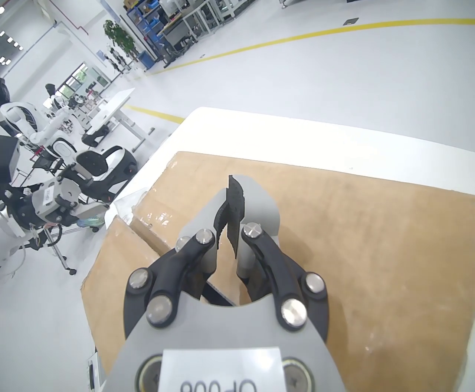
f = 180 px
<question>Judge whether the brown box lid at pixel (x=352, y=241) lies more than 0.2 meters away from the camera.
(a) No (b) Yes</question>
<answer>(a)</answer>
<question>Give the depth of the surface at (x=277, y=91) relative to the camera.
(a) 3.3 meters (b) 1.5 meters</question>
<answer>(b)</answer>
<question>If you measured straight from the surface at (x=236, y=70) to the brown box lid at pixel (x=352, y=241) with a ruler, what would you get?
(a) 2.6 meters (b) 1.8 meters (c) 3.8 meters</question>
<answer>(a)</answer>
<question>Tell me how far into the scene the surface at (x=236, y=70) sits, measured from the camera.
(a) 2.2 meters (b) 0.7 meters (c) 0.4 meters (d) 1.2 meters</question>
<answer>(a)</answer>
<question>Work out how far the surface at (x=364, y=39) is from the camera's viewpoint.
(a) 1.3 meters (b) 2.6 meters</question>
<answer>(a)</answer>
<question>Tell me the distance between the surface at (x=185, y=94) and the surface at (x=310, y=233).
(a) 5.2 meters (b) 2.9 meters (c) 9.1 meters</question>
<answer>(b)</answer>
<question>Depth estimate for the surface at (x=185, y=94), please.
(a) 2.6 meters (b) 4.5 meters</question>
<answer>(a)</answer>
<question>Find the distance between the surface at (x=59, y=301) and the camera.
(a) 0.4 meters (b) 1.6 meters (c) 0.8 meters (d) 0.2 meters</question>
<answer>(b)</answer>
